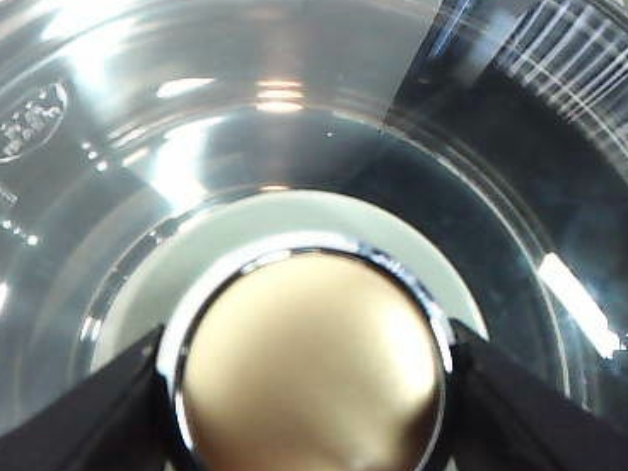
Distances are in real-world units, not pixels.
How far is the point at (4, 304) located from the point at (67, 152)?
The direct distance between the point at (4, 304) and the point at (67, 152) works out to 0.044 m.
Check whether the distance from the camera to the point at (314, 115) is below 0.085 m. Write 1 for yes and 0 for no.
0
distance camera the point at (4, 304)
From the look of it, the point at (4, 304) is 0.207 m from the camera.
Find the depth of the point at (482, 45).
In this image, the depth of the point at (482, 45) is roughly 0.198 m.
how far away is the point at (67, 152) from the camera in this shot
The distance between the camera and the point at (67, 152) comes out to 0.201 m.
